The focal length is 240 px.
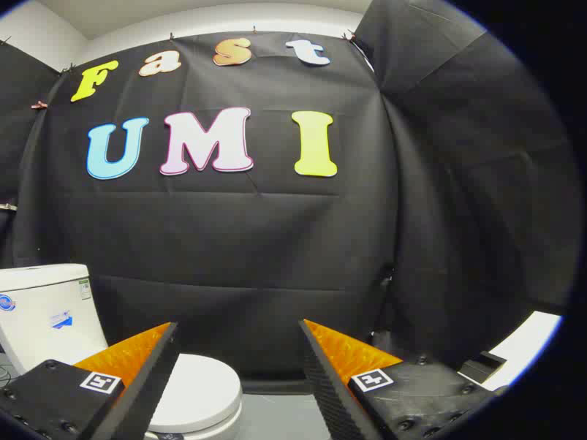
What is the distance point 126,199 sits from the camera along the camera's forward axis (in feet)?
2.550

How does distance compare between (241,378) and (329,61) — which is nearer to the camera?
(241,378)

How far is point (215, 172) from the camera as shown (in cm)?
81.9

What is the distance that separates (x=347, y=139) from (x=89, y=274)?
125.8cm

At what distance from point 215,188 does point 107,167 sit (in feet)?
1.797

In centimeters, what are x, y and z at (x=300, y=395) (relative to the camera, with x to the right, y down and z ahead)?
(7.7, 73.9, 65.9)

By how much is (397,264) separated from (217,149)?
843 millimetres

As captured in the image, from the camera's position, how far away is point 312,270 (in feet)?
2.690

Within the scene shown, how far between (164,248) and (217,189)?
319 mm

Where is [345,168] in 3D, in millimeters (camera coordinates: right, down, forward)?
(200, -217, 867)

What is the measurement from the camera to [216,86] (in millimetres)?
871

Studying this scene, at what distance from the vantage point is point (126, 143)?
81.4cm

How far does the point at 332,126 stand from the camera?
2.895ft

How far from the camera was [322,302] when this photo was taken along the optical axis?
0.813 meters

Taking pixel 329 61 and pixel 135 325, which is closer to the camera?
pixel 135 325

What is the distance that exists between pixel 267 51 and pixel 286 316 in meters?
1.362

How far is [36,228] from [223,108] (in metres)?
1.227

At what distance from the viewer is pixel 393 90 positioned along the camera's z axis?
82.9 cm

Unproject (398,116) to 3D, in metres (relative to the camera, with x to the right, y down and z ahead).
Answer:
(0.469, -0.489, 0.859)

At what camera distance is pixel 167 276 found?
0.761 meters
